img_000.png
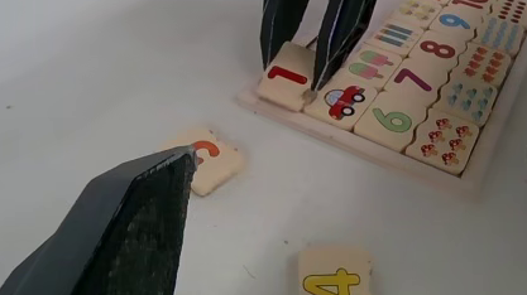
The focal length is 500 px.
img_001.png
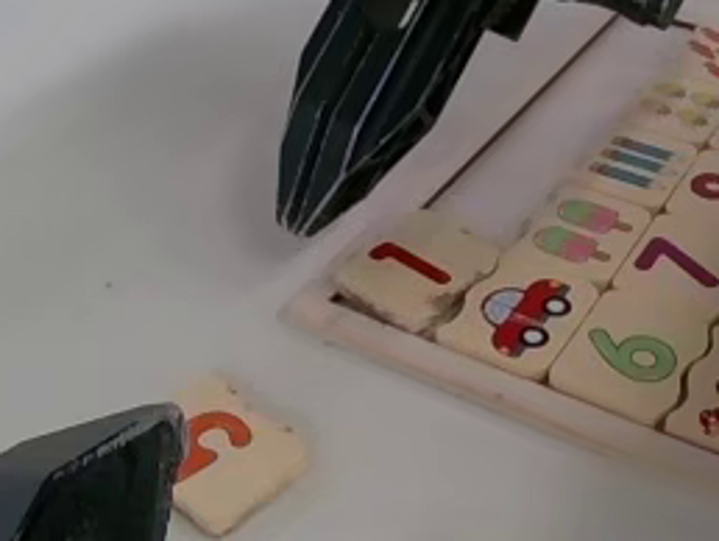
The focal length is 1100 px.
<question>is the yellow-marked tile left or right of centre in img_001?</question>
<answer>right</answer>
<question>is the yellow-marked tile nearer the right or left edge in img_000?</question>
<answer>right</answer>
